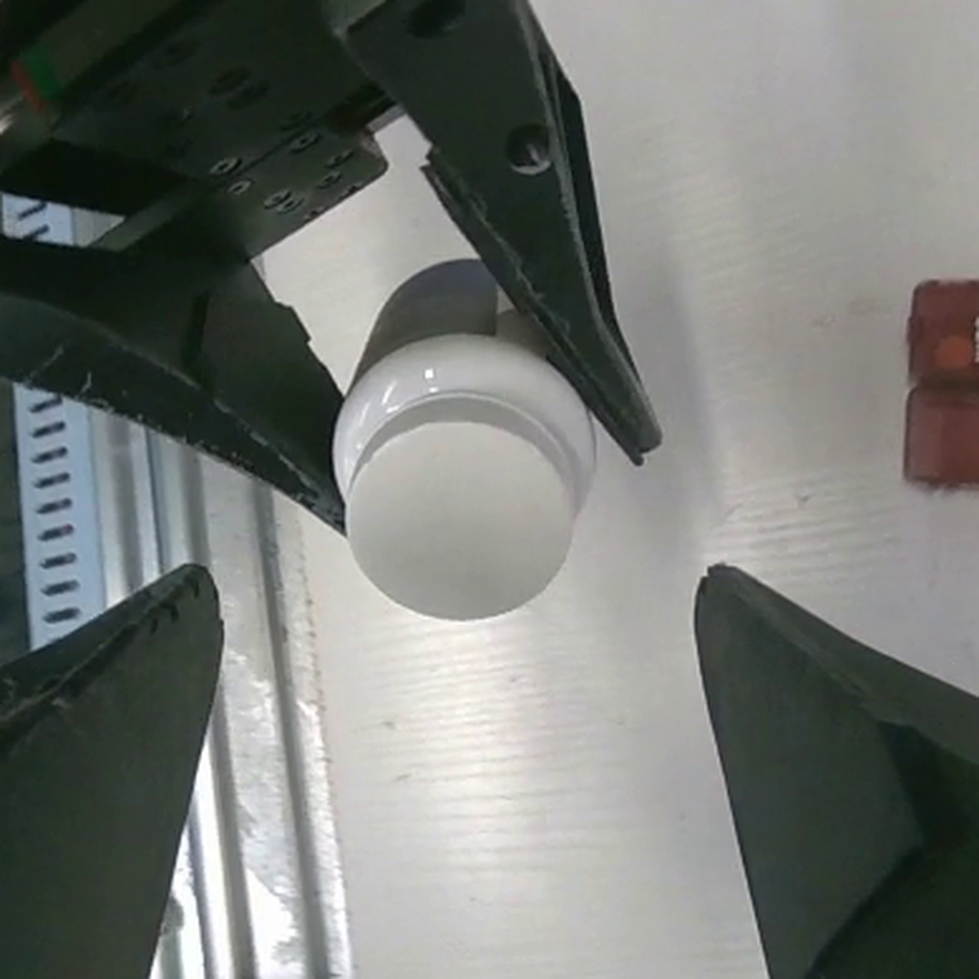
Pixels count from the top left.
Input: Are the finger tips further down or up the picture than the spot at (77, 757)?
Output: up
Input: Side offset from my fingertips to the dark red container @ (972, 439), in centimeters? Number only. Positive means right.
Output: 13.9
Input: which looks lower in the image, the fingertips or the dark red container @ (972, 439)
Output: the fingertips
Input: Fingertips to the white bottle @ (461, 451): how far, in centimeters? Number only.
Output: 2.3
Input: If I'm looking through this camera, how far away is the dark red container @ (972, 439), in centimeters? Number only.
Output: 26.6
